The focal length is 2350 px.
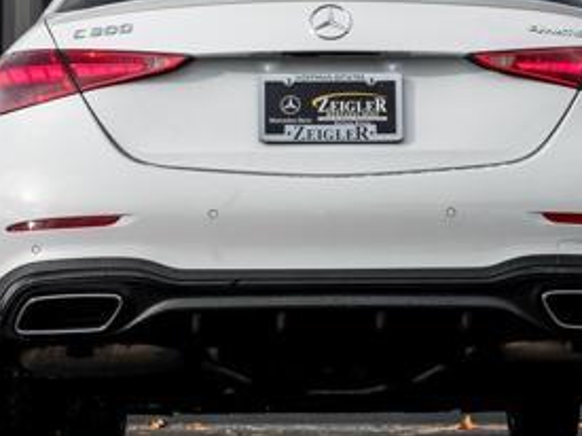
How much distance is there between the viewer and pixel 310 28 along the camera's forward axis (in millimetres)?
5706

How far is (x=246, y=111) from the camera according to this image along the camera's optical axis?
5.68 m

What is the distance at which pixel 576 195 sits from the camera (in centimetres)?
567

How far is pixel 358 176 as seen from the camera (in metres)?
5.63

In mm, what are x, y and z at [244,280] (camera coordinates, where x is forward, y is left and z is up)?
(5655, 112, -150)

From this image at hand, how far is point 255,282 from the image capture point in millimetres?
5658

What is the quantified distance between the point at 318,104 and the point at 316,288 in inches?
17.5

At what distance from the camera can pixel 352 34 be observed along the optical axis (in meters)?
5.69

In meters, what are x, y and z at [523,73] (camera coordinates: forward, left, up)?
(5.69, -0.57, 0.35)

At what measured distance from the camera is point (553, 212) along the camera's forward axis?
18.5 ft

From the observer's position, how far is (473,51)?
5.68 meters

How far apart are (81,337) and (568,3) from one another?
1525 millimetres

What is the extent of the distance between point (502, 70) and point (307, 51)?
18.7 inches

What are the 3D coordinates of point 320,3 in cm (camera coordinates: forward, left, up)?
(578, -7, 53)

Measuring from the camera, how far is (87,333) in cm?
574
